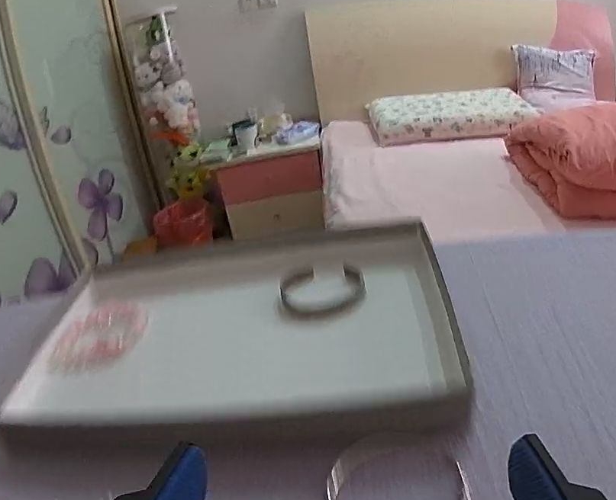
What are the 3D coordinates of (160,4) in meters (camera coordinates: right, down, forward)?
(-0.722, -1.196, 1.972)

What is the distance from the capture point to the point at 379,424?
229 mm

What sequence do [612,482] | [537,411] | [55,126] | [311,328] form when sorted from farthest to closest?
[55,126] > [311,328] > [537,411] > [612,482]

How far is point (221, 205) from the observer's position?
2.169 meters

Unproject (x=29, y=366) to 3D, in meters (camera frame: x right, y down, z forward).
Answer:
(-0.232, 0.085, 0.331)

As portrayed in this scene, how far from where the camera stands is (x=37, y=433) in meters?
0.259

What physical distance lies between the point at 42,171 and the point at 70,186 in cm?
17.2

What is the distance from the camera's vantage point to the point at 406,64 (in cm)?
201.4

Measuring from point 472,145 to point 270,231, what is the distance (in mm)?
938

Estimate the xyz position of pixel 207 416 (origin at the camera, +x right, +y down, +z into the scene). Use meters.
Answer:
(-0.054, 0.086, 0.233)

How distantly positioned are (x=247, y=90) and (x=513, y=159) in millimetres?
1289

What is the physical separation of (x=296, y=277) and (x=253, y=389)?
0.406 feet

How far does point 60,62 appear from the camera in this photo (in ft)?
5.087

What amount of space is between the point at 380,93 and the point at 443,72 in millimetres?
308

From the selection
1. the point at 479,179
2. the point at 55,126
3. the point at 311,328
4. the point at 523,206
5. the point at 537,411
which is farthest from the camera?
the point at 55,126

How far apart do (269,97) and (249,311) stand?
196.8cm

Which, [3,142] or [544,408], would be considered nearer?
[544,408]

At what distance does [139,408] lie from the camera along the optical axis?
0.975 ft

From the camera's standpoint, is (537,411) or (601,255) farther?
(601,255)

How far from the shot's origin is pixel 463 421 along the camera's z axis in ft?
0.745

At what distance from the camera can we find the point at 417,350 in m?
0.297

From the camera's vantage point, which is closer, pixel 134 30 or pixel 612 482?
pixel 612 482

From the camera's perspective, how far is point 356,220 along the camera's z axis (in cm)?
123.9
